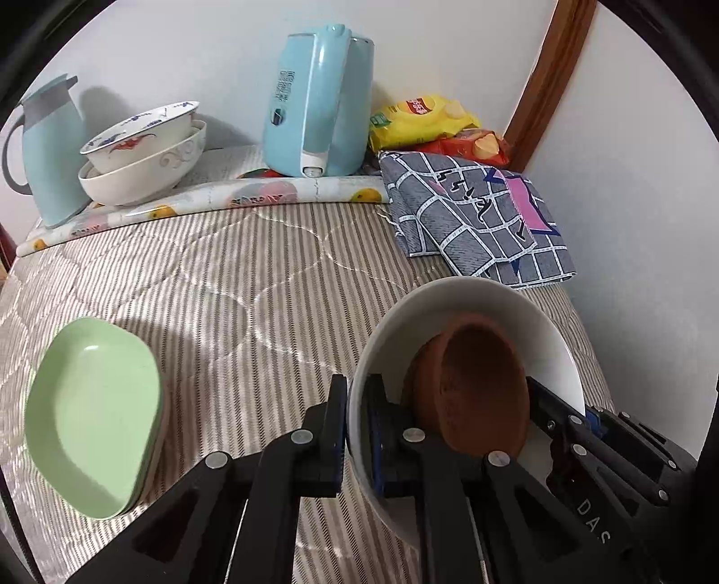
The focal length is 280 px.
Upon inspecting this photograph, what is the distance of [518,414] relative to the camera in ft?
0.36

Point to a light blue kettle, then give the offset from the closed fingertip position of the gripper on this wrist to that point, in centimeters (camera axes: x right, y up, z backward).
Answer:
(319, 99), offset (-3.2, 22.8, -6.5)

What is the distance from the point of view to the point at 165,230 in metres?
0.25

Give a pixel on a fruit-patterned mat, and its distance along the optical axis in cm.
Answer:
[251, 198], 27.3 cm

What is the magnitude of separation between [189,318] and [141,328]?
5.0cm

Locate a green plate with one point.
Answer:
(92, 418)

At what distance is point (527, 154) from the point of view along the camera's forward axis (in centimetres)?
44.7

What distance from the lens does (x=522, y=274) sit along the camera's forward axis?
12.05 inches

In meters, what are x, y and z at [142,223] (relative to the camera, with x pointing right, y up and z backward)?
(-0.259, 0.108, -0.250)

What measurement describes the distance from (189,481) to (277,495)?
0.03 meters

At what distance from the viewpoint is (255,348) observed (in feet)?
0.67

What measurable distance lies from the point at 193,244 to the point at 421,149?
0.34 m

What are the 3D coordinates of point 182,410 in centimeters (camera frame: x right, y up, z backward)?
(-12.8, -7.3, -16.5)

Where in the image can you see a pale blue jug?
(49, 148)

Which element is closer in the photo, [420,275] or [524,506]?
[524,506]

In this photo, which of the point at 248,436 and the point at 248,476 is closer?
the point at 248,476

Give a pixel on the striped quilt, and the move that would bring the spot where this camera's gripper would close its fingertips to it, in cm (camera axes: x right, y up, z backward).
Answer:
(251, 287), offset (-9.2, 5.7, -10.4)

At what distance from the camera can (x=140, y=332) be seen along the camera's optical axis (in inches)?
7.36

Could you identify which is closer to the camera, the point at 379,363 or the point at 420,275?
the point at 379,363

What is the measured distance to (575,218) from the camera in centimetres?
37.9

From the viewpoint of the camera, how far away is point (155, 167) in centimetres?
21.2

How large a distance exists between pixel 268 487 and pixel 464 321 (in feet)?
0.32
